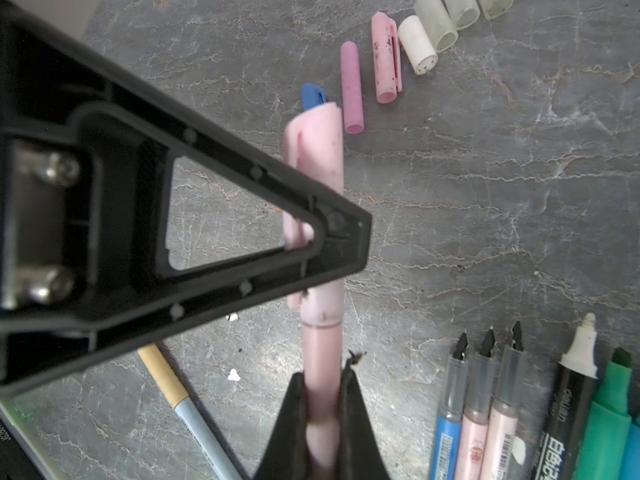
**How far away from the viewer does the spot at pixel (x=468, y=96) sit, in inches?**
6.8 in

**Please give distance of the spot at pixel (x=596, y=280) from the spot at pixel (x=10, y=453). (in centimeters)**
49.9 cm

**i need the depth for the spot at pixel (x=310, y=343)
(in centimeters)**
8.5 cm

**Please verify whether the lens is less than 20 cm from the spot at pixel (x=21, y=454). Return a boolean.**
false

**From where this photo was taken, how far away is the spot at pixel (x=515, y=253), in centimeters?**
15.6 cm

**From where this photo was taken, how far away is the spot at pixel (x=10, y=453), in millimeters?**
282 mm

